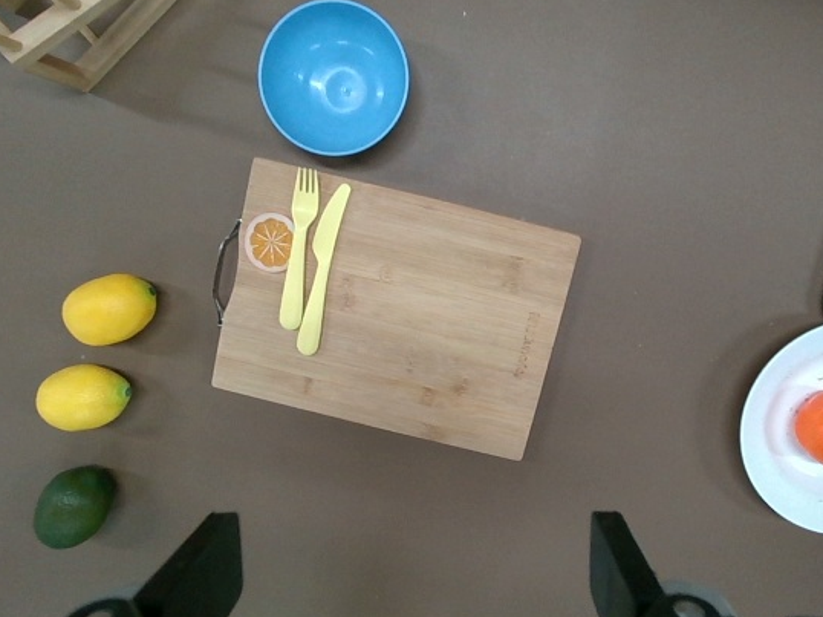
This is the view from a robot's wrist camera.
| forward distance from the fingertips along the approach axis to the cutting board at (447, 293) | 42.3 centimetres |
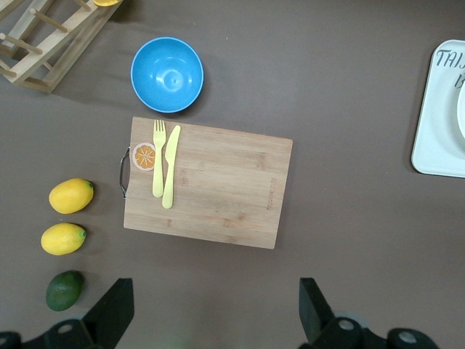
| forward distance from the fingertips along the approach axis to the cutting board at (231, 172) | 42.0 centimetres |
